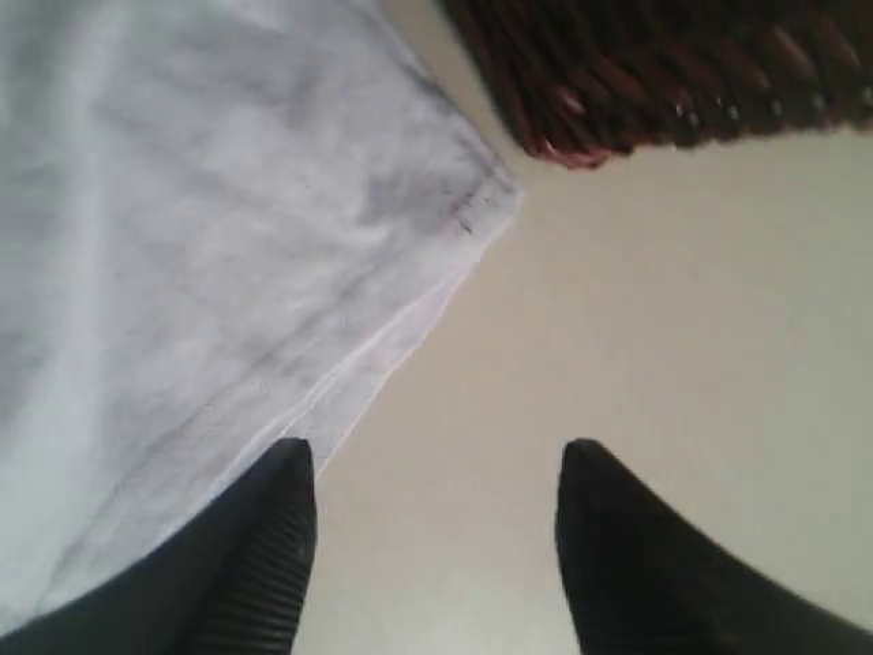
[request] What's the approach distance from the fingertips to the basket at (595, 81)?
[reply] ~0.159 m
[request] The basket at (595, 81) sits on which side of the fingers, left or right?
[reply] Right
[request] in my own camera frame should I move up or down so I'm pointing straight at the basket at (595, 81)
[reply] Up
